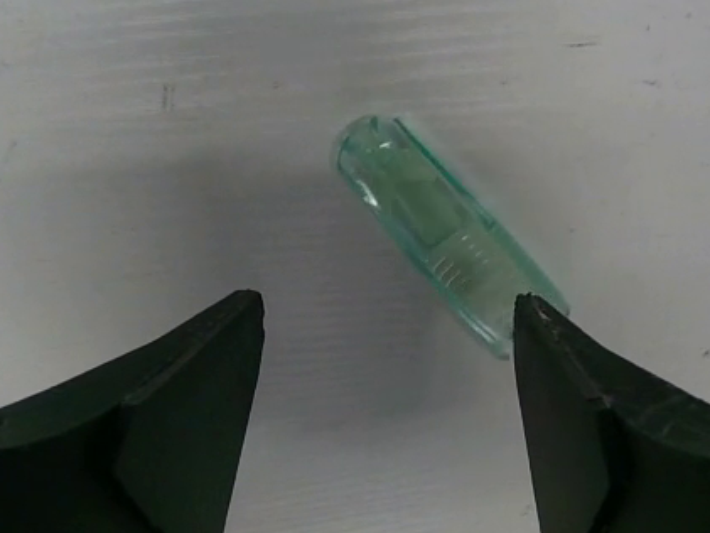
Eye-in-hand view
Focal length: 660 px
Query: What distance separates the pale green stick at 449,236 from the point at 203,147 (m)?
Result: Roughly 0.067 m.
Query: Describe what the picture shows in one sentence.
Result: A translucent green plastic piece lies on a light grey surface between two dark gripper fingers.
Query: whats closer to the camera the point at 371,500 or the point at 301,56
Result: The point at 301,56.
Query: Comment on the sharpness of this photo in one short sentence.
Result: The image is somewhat soft and blurry.
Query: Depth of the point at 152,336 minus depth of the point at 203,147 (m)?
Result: Roughly 0.026 m.
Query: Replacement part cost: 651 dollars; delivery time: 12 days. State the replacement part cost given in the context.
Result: 651 dollars
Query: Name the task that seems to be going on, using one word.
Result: Grasping
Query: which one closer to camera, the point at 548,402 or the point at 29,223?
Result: The point at 548,402.
